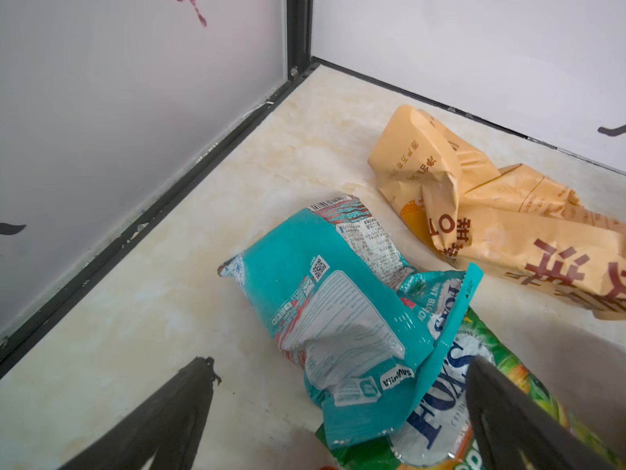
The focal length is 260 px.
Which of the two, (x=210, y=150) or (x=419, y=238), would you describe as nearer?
(x=419, y=238)

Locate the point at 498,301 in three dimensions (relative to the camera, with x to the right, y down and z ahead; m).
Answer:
(0.159, 0.053, 0.213)

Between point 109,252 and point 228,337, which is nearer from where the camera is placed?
point 228,337

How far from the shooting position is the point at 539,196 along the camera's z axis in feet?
0.584

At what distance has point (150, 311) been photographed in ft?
0.643

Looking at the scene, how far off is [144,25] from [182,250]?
18.1cm

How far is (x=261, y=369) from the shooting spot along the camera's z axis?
0.180 metres

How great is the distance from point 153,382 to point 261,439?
7.4 centimetres

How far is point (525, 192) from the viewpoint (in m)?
0.180

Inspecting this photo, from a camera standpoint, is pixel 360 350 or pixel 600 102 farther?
pixel 600 102

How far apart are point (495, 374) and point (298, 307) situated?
0.107 m

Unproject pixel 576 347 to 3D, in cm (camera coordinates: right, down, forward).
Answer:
(21.1, 8.4, 19.5)

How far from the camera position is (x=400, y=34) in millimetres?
362

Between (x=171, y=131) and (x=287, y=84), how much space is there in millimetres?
230

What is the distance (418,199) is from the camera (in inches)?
8.40

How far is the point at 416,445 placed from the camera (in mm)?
132

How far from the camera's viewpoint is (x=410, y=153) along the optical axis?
0.172 m

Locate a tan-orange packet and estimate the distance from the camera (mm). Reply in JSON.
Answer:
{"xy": [525, 227], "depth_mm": 153}
